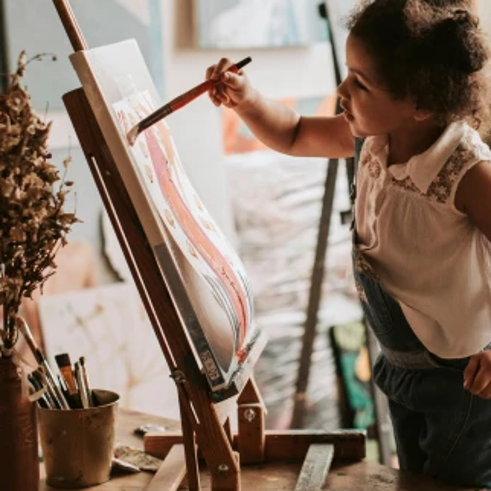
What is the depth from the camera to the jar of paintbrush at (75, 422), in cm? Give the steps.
Opposite edges: (64, 354), (83, 489)
Real span parallel to the image plane: about 21.4 cm
Span in pixels = sqrt((83 - 64)^2 + (489 - 354)^2) = 136 px
Focal length: about 1280 px
Distance from the camera = focal length * real span / span in pixels = 1280 * 21.4 / 136 = 201.4 cm
